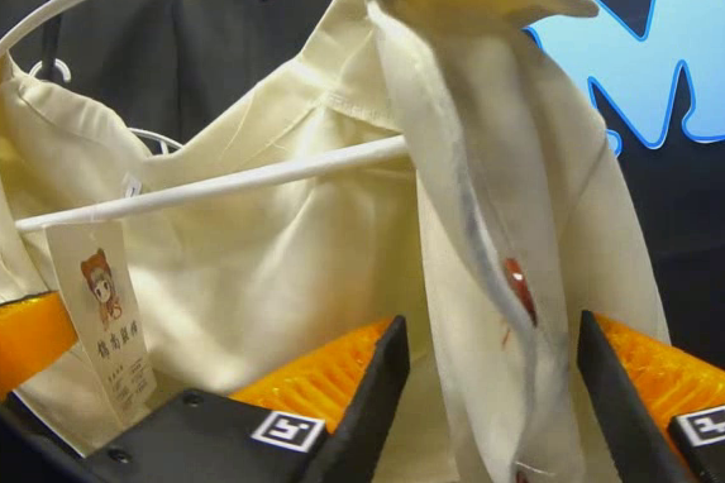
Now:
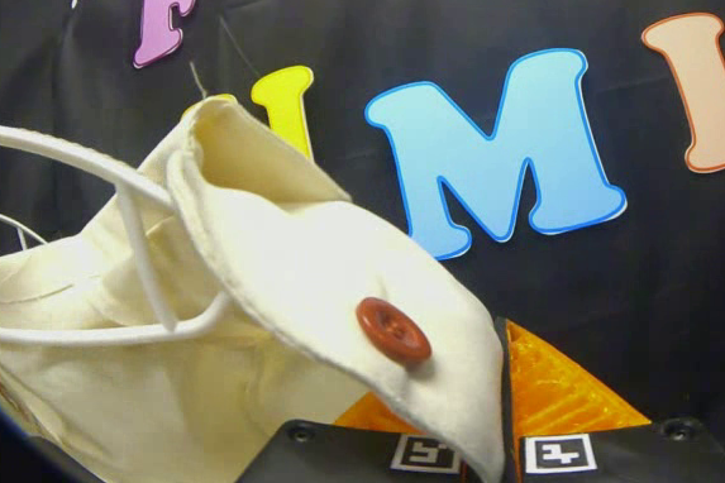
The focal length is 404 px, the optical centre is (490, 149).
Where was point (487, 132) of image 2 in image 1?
[639, 33]
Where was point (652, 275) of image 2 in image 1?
out of view
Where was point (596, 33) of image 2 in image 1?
out of view
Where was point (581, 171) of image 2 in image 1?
out of view
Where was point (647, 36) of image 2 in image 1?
out of view
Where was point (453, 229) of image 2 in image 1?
[606, 136]
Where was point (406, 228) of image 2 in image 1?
hidden
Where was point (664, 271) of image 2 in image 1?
out of view
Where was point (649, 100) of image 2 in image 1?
out of view
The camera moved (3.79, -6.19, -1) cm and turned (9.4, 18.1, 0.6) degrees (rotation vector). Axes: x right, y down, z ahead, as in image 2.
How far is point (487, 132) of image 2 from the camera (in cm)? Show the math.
In image 1: (639, 33)
Lens distortion: too large to triangulate
Estimated depth ≈ 58.9 cm
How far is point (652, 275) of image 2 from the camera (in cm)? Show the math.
In image 1: out of view, so can't triangulate
Estimated depth ≈ 57.2 cm
